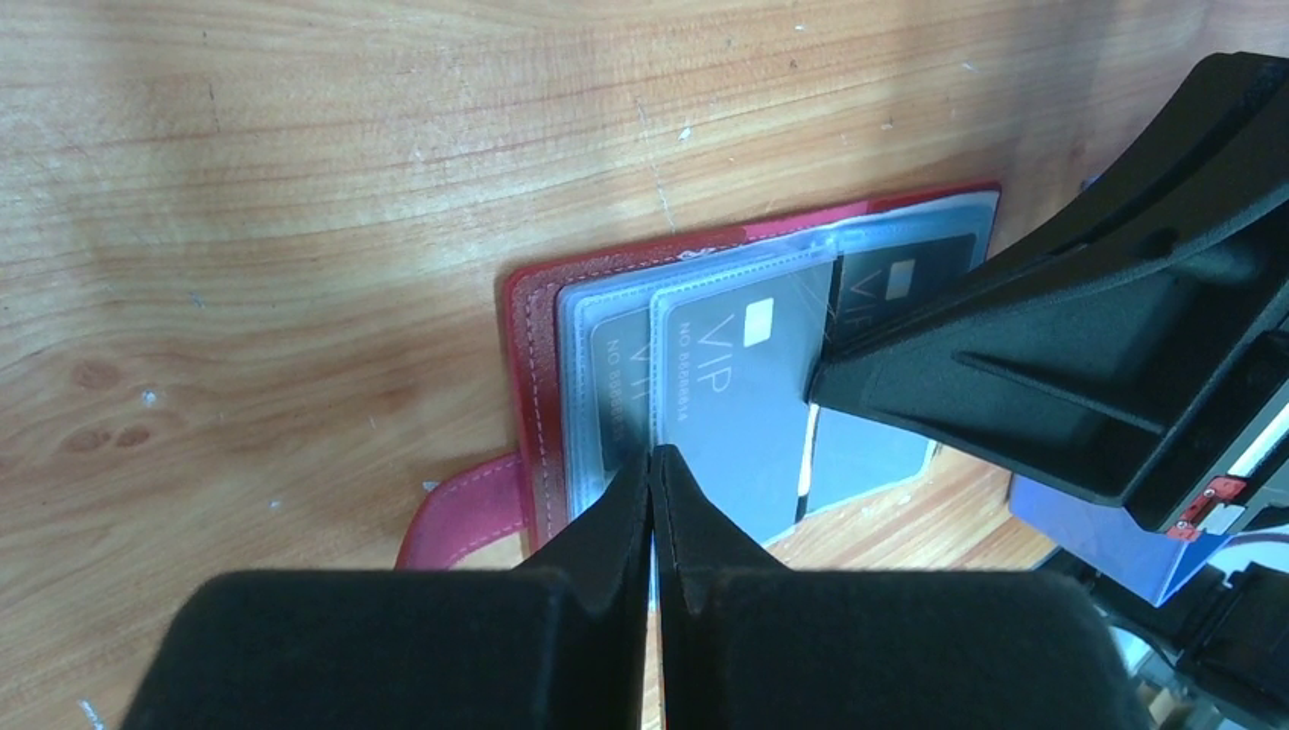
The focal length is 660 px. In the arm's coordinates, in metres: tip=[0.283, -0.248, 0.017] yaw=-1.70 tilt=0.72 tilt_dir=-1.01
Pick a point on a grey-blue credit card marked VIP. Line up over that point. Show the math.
Grey-blue credit card marked VIP: at (736, 323)
Where the gripper would land: (624, 429)
Gap right in the image ≈ 0.027 m
Gap up in the image ≈ 0.026 m
Image right, in the arm's axes = (cos(yaw), sin(yaw)) = (cos(-1.70), sin(-1.70)) = (-0.129, -0.992)
Image up, in the arm's axes = (-sin(yaw), cos(yaw)) = (0.992, -0.129)
Move = gap right × image right + gap up × image up = 0.027 × (-0.129, -0.992) + 0.026 × (0.992, -0.129) = (0.022, -0.030) m
New position = tip + move = (0.283, -0.248) + (0.022, -0.030) = (0.305, -0.278) m
Length of the move = √(0.022² + (-0.030)²) = 0.037 m
Lined up to begin with (within 0.02 m)? 0.037 ≥ 0.02, so no
